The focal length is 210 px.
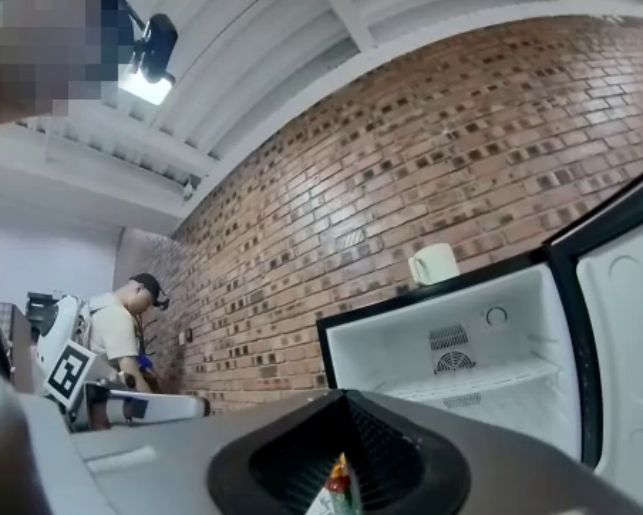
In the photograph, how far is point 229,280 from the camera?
1.191 m

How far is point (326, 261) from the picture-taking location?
83.9 centimetres

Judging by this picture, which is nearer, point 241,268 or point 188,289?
point 241,268

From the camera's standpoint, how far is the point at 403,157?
75.2cm

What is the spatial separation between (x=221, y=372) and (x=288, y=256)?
0.801 meters

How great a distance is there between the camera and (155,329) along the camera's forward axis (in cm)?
188.6

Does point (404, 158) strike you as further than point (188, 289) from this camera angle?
No

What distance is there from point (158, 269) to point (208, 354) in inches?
56.30

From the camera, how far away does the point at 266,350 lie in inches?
36.22

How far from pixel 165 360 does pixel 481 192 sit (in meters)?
2.489

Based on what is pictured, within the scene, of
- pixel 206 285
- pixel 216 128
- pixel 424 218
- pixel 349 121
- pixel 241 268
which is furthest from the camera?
pixel 216 128

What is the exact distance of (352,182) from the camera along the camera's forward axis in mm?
856

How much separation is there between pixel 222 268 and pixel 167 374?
51.97 inches

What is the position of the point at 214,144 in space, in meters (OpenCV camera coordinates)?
(-0.914, -0.967, 1.689)

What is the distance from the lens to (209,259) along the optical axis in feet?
4.513

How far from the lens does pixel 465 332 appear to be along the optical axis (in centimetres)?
39.9

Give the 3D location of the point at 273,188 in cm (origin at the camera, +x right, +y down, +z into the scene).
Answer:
(-25.3, -36.6, 113.4)
